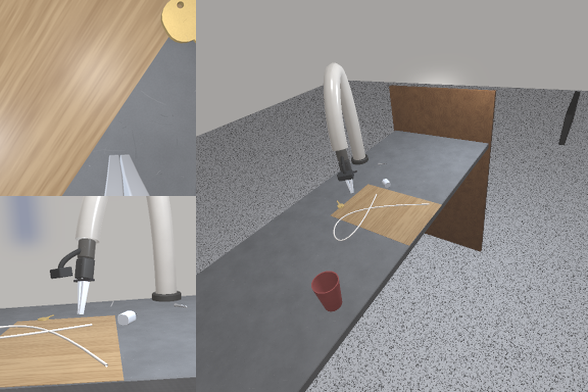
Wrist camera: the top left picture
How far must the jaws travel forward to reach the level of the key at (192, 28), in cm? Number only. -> 1.7
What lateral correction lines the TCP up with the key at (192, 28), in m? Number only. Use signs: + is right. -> 0.042
